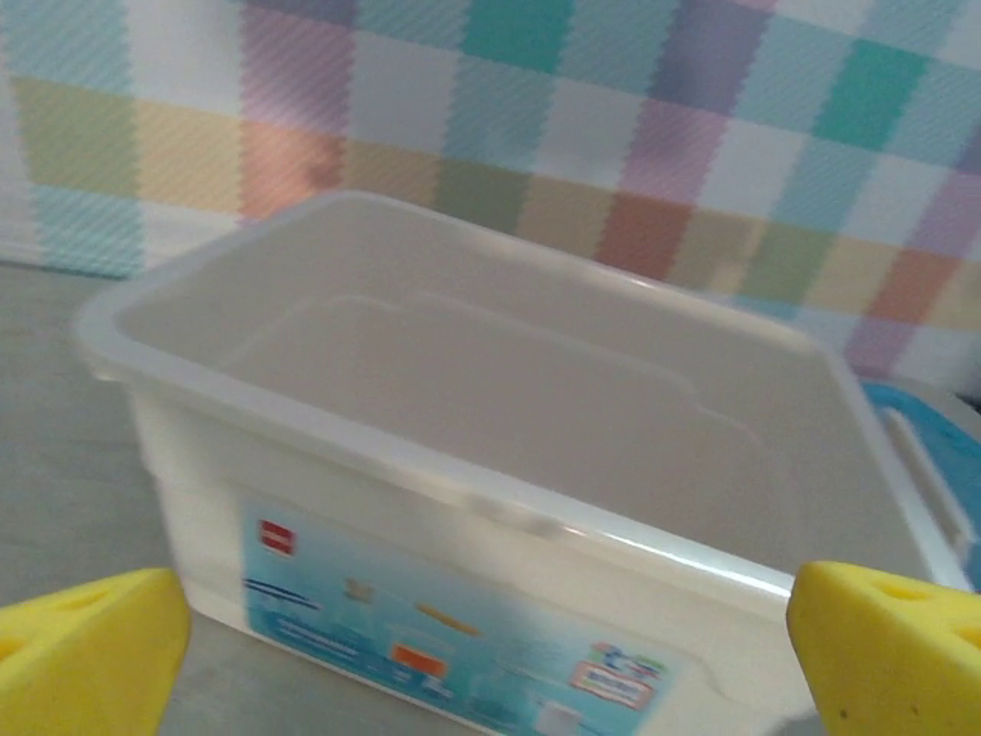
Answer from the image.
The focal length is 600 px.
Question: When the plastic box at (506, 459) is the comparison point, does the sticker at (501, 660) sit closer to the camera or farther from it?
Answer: Closer

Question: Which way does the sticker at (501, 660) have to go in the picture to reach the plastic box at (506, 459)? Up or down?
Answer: Up

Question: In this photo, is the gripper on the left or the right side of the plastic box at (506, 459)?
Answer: Left

